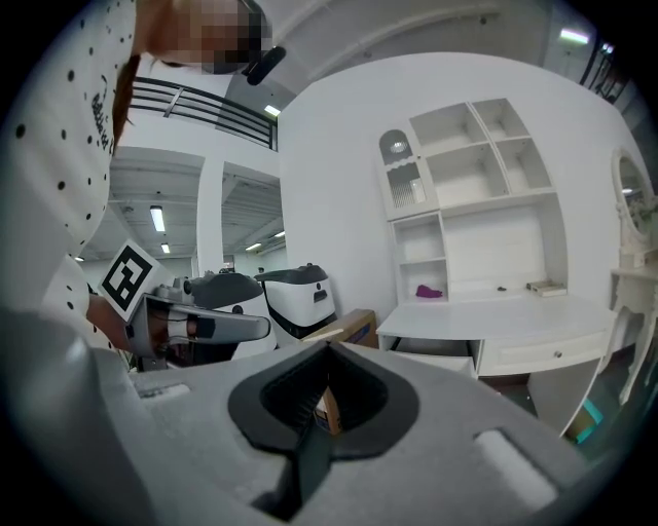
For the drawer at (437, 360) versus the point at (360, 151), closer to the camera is the drawer at (437, 360).
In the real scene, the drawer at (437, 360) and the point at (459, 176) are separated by 107.2cm, point to point.
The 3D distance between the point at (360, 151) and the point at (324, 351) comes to 151.7cm.
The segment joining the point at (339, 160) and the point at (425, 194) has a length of 94.8cm.
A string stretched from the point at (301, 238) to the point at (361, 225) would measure 75.3cm.
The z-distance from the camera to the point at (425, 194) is 71.8cm.
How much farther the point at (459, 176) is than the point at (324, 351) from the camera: 66.4cm.
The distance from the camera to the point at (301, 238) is 172.3cm.
